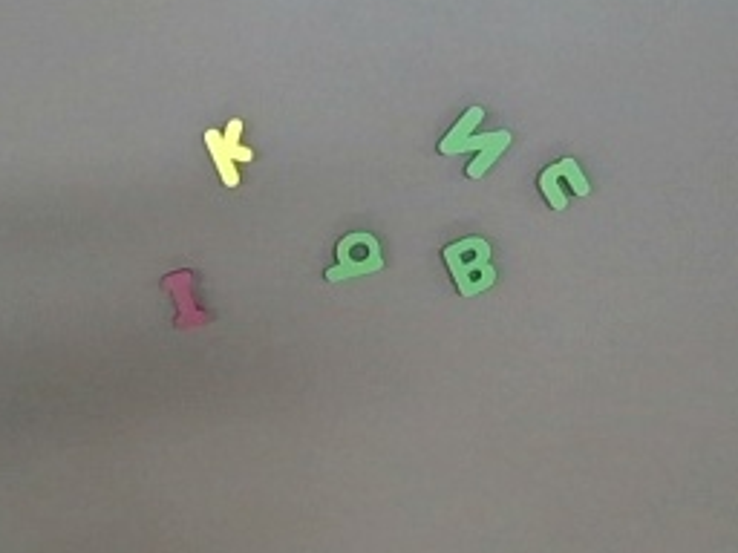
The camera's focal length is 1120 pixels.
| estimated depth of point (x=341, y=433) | 63.8 centimetres |
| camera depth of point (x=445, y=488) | 64.8 centimetres |
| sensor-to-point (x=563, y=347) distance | 63.1 centimetres |
